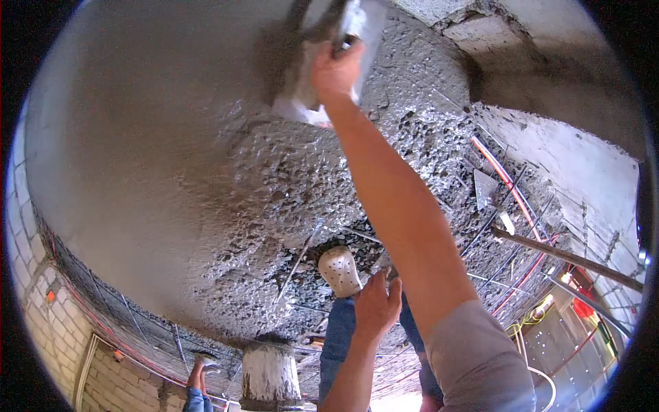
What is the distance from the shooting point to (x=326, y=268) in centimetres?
65.3

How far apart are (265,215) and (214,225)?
0.459 ft

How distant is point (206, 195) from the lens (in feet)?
1.433

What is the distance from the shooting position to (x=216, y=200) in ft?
1.469

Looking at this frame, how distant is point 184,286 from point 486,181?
110.8 centimetres

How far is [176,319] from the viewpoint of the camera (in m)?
0.734

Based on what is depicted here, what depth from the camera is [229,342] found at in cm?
82.9

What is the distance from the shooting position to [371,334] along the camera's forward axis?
12.46 inches

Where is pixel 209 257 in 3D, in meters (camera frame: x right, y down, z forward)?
(-0.358, 0.137, 0.538)

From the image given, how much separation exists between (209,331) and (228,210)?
0.707 meters

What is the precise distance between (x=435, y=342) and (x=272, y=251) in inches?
20.55

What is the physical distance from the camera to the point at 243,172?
0.423m

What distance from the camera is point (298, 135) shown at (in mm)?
404

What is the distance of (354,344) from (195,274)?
21.37 inches

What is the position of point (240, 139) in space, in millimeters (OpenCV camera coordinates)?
(-185, -146, 386)

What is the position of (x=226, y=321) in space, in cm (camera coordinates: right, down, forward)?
(-42.8, 45.7, 70.6)

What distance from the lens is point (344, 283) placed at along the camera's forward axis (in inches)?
25.07

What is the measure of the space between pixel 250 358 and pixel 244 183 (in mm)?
837
